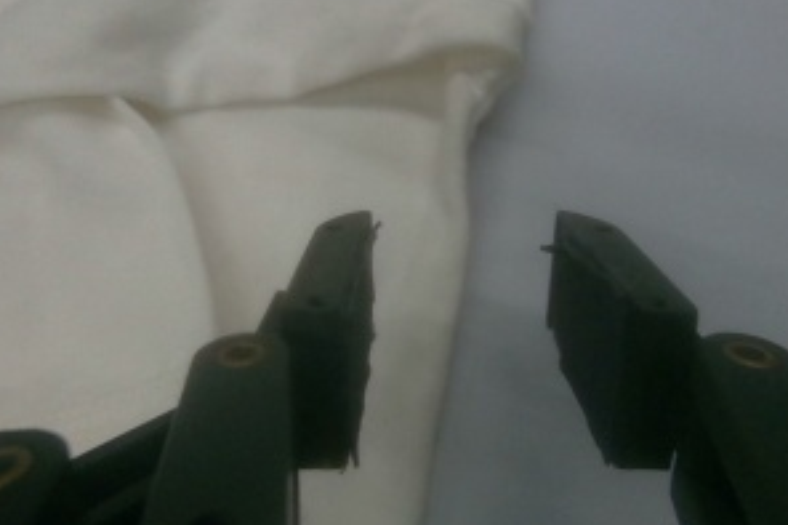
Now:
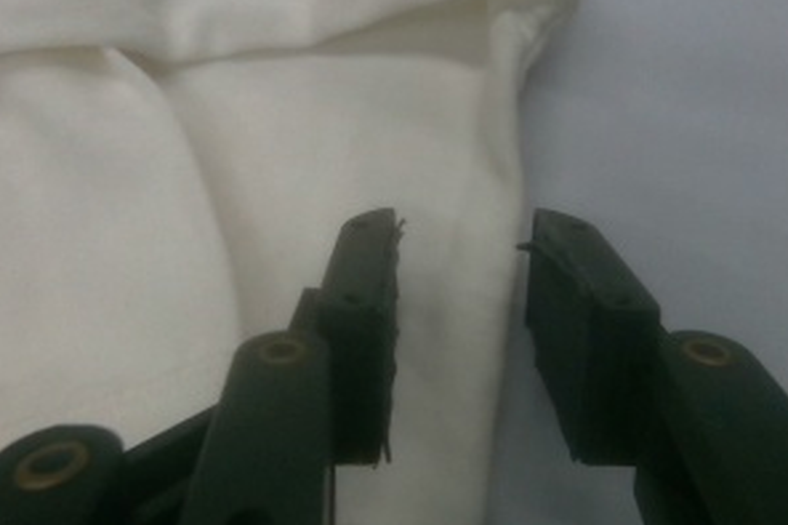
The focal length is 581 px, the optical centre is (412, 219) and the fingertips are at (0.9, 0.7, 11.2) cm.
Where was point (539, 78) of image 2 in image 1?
[488, 130]
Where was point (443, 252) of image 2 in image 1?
[397, 281]
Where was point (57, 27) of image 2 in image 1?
[72, 79]
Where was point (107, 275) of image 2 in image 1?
[97, 297]
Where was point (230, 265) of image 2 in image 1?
[209, 287]
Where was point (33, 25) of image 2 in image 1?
[45, 76]
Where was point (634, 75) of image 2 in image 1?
[574, 126]
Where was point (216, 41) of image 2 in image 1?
[209, 92]
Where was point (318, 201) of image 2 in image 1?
[291, 233]
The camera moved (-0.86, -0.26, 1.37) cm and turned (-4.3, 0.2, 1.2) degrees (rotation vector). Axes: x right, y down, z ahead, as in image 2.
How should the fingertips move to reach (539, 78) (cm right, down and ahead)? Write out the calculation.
Match in image 1: (488, 130)
Lens distortion: small
Without the rotation = (488, 130) rotated by (4.3, -0.2, -1.2) degrees = (485, 83)
Parallax in x = 485 - 539 = -54 px
Pixels from centre = 485 - 412 = 73 px
Depth = (focal length × move right - pixels from centre × move ahead) / parallax = (581 × (-0.86) - 73 × 1.37) / (-54) = (-499.66 - 100.01) / (-54) = -599.67 / (-54) = 11.1 cm
Right of the camera = (x - centre x) × depth / focal length = (539 - 412) × 11.1 / 581 = 2.4 cm
Down from the camera = (y - centre y) × depth / focal length = (78 - 219) × 11.1 / 581 = -2.7 cm
From the fingertips = (right, down, depth) - fingertips = (2.4, -2.7, 11.1) - (0.9, 0.7, 11.2) = (1.5, -3.4, -0.1) cm
If I closed now, would that point be between the fingertips? no
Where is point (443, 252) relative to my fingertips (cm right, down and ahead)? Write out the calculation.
Match in image 1: (397, 281)
Lens distortion: small
Without the rotation = (397, 281) rotated by (4.3, -0.2, -1.2) degrees = (396, 237)
Parallax in x = 396 - 443 = -47 px
Pixels from centre = 396 - 412 = -16 px
Depth = (focal length × move right - pixels from centre × move ahead) / parallax = (581 × (-0.86) - (-16) × 1.37) / (-47) = (-499.66 - (-21.92)) / (-47) = -477.74 / (-47) = 10.2 cm
Right of the camera = (x - centre x) × depth / focal length = (443 - 412) × 10.2 / 581 = 0.5 cm
Down from the camera = (y - centre y) × depth / focal length = (252 - 219) × 10.2 / 581 = 0.6 cm
From the fingertips = (right, down, depth) - fingertips = (0.5, 0.6, 10.2) - (0.9, 0.7, 11.2) = (-0.4, -0.1, -1.0) cm
If I closed now, would that point be between the fingertips? yes
